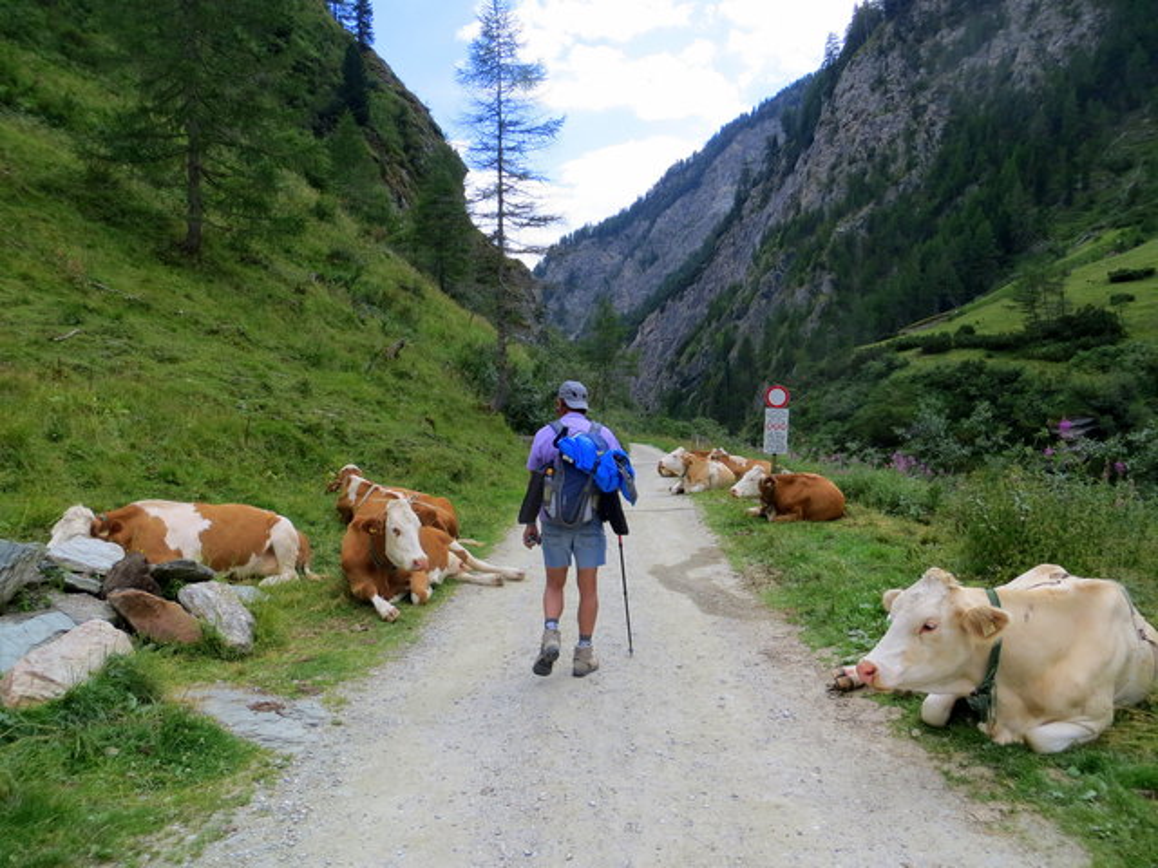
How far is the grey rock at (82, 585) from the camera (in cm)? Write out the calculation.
Edge pixels: (62, 578), (101, 588)
True span ≈ 31.5 cm
Span in the image = √((101 − 62)² + (588 − 578)²) = 40 px
Focal length ≈ 690 px
Distance = focal length × true span ÷ span in the image = 690 × 31.5 ÷ 40 = 543.4 cm
